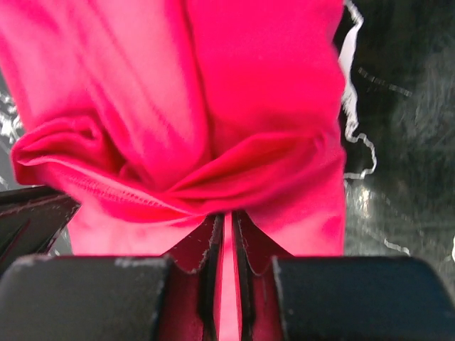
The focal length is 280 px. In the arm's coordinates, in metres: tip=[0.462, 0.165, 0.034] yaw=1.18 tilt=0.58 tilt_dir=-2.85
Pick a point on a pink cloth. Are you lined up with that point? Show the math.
Pink cloth: pixel (171, 111)
Where the gripper would land: (227, 209)
Error right in the picture ~ -0.027 m
Error up in the picture ~ 0.050 m
Picture right, in the arm's axes = (cos(yaw), sin(yaw)) = (cos(1.18), sin(1.18)) = (0.381, 0.925)
Picture up, in the arm's axes = (-sin(yaw), cos(yaw)) = (-0.925, 0.381)
Move = error right * picture right + error up * picture up = -0.027 * (0.381, 0.925) + 0.050 * (-0.925, 0.381) = (-0.057, -0.006) m
Target = tip + move = (0.462, 0.165) + (-0.057, -0.006) = (0.405, 0.159) m
Length of the move = sqrt((-0.057)**2 + (-0.006)**2) = 0.057 m
Lined up (within 0.02 m)? 0.057 >= 0.02, so no
